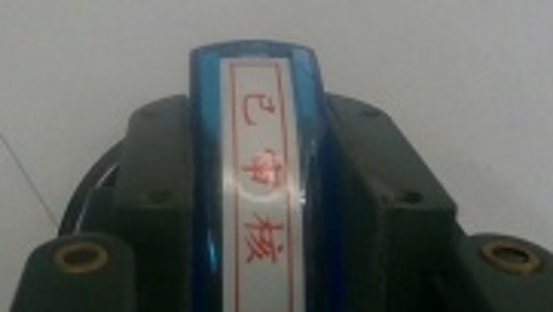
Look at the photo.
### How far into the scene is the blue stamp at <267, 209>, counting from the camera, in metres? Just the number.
0.090

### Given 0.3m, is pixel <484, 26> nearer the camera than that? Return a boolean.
true

